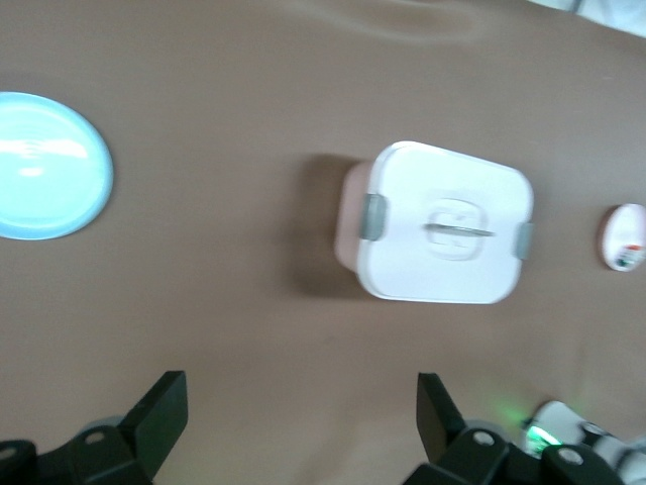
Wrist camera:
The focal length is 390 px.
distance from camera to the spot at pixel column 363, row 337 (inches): 30
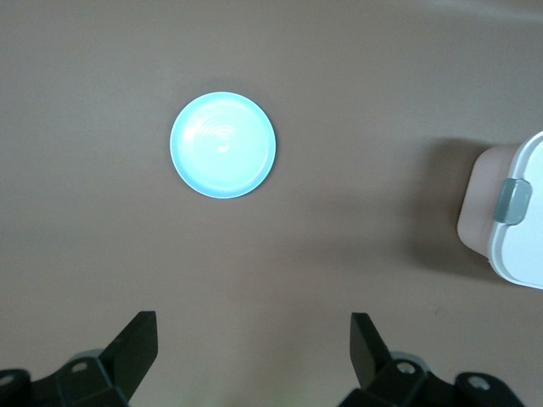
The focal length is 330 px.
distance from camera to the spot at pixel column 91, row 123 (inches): 23
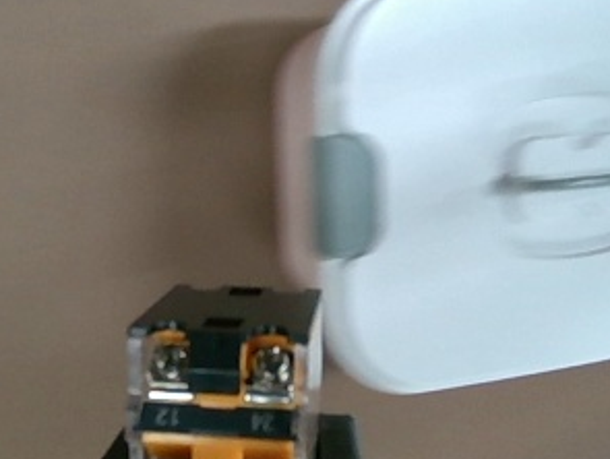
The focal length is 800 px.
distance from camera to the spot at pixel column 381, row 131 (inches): 17
